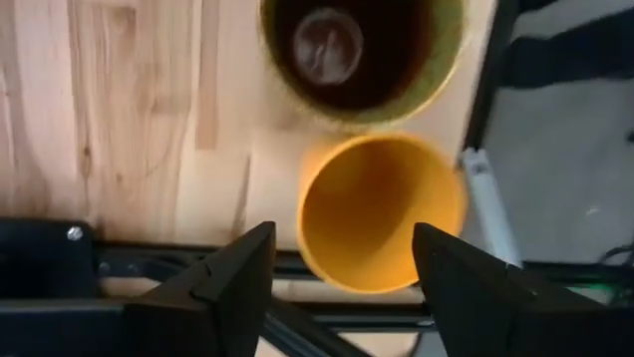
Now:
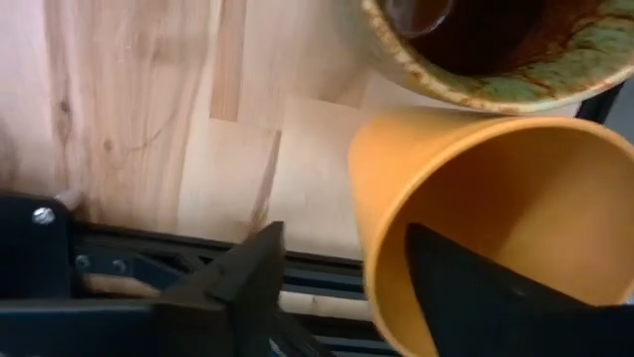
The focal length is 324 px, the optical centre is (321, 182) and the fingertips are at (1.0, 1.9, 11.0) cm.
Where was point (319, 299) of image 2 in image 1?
[295, 282]
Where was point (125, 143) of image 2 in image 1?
[132, 174]
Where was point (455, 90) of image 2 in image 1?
[335, 120]
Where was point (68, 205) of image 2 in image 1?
[91, 225]
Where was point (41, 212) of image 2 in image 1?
[73, 231]
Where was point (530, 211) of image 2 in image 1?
[409, 207]
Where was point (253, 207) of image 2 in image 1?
[233, 219]
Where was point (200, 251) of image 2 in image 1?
[195, 253]
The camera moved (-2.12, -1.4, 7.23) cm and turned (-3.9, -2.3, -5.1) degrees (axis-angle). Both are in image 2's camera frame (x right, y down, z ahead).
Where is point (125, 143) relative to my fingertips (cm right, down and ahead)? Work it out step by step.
Same point in image 1: (132, 174)
Lens distortion: small
Corrected for the turn = (132, 174) rotated by (3.9, 2.3, 5.1) degrees = (150, 136)
Parallax in x = 150 − 125 = 25 px
Pixels from centre = 150 − 321 = -171 px
Depth = (focal length × move right − pixels from centre × move ahead) ÷ parallax = (324 × (-2.12) − (-171) × 7.23) ÷ 25 = (-686.88 − (-1236.33)) ÷ 25 = 549.45 ÷ 25 = 22.0 cm
Right of the camera = (x − centre x) × depth ÷ focal length = (125 − 321) × 22.0 ÷ 324 = -13.3 cm
Down from the camera = (y − centre y) × depth ÷ focal length = (143 − 182) × 22.0 ÷ 324 = -2.6 cm
From the fingertips = (right, down, depth) − fingertips = (-13.3, -2.6, 22.0) − (1.0, 1.9, 11.0) = (-14.3, -4.5, 11.0) cm
Would the fingertips close on that exact spot? no
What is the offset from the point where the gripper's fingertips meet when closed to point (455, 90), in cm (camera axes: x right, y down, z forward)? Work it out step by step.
Same point in image 1: (335, 120)
Lens distortion: small
Corrected for the turn = (335, 120) rotated by (3.9, 2.3, 5.1) degrees = (355, 99)
Parallax in x = 355 − 455 = -100 px
Pixels from centre = 355 − 321 = 34 px
Depth = (focal length × move right − pixels from centre × move ahead) ÷ parallax = (324 × (-2.12) − 34 × 7.23) ÷ (-100) = (-686.88 − 245.82) ÷ (-100) = -932.7 ÷ (-100) = 9.3 cm
Right of the camera = (x − centre x) × depth ÷ focal length = (455 − 321) × 9.3 ÷ 324 = 3.8 cm
Down from the camera = (y − centre y) × depth ÷ focal length = (90 − 182) × 9.3 ÷ 324 = -2.6 cm
From the fingertips = (right, down, depth) − fingertips = (3.8, -2.6, 9.3) − (1.0, 1.9, 11.0) = (2.8, -4.5, -1.7) cm
Would the fingertips close on that exact spot? no
